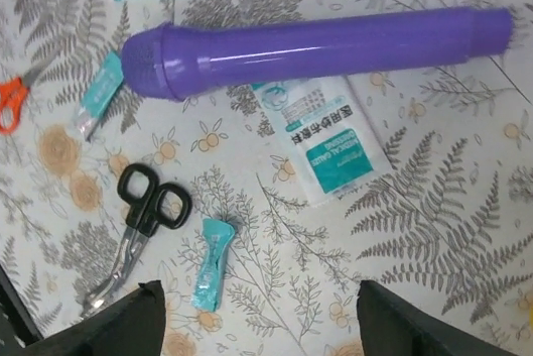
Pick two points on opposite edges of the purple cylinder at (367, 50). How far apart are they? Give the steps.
Actual span ≈ 22.9 cm
Endpoints: (123, 65), (508, 42)
Apparent span = √((508 − 123)² + (65 − 42)²) = 386 px
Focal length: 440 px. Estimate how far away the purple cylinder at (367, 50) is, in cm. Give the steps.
Distance from the camera = focal length × actual span / apparent span = 440 × 22.9 / 386 = 26.1 cm
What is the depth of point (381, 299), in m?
0.12
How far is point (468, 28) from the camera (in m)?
0.24
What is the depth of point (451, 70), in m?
0.27
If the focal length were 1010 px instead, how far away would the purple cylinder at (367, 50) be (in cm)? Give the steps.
Distance from the camera = focal length × actual span / apparent span = 1010 × 22.9 / 386 = 59.9 cm
